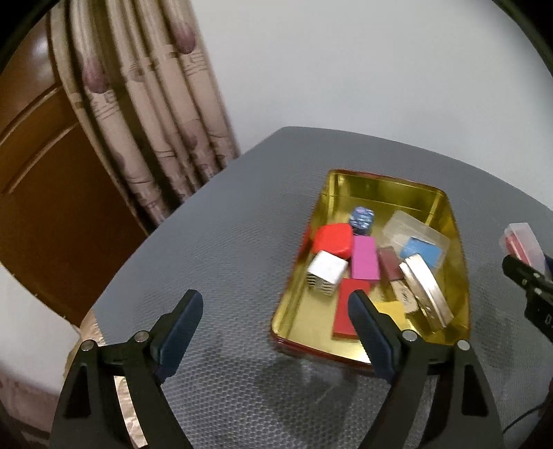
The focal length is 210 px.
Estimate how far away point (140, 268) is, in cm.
28.1
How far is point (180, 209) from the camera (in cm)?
36.5
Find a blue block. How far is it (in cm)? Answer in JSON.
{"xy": [420, 248], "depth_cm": 19.5}
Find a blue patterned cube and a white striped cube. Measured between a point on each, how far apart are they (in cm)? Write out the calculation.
Blue patterned cube: at (361, 217), depth: about 24.0 cm
White striped cube: at (325, 273), depth: about 19.1 cm
Difference in the image plane: about 7.9 cm
Depth difference = 24.0 - 19.1 = 4.9 cm
Straight-line distance = sqrt(difference in the image plane^2 + depth difference^2) = sqrt(7.9^2 + 4.9^2) = 9.3 cm
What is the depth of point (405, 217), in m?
0.23
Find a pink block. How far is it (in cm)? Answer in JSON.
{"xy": [365, 257], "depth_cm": 20.7}
